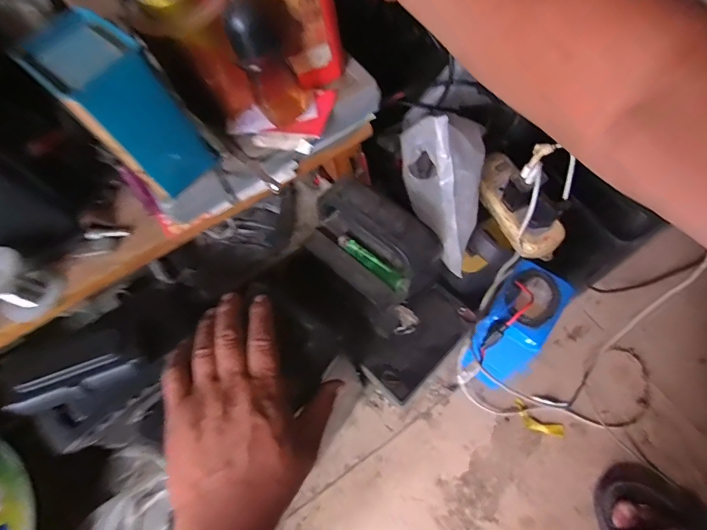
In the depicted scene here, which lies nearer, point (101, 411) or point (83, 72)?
point (83, 72)

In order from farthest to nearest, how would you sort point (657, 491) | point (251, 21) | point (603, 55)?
point (657, 491), point (251, 21), point (603, 55)

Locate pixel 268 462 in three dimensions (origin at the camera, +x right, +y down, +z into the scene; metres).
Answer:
(-0.060, 0.139, 0.301)

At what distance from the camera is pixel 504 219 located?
0.488 m

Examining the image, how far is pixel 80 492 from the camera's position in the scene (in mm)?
513

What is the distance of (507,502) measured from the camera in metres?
0.617

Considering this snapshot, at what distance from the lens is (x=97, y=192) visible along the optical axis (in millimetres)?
422

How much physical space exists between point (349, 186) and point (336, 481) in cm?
47.5

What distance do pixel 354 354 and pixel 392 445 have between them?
0.245 metres

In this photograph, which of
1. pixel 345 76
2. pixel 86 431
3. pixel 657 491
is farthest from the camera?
pixel 657 491

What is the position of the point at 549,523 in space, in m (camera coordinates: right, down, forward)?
(0.285, 0.374, 0.601)

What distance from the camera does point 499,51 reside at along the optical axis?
266 mm

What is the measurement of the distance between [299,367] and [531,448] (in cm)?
47.5

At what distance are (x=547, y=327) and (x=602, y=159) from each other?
0.249 meters

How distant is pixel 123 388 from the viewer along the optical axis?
0.355 m

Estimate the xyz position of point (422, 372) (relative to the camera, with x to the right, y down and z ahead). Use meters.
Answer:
(0.085, 0.131, 0.508)

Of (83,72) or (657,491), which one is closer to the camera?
(83,72)

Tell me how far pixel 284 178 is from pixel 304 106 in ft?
0.242

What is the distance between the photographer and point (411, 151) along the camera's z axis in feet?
1.371

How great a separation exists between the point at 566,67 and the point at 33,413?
454 millimetres

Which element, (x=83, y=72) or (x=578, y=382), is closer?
(x=83, y=72)

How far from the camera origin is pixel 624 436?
0.639 m

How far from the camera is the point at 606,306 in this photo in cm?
70.1
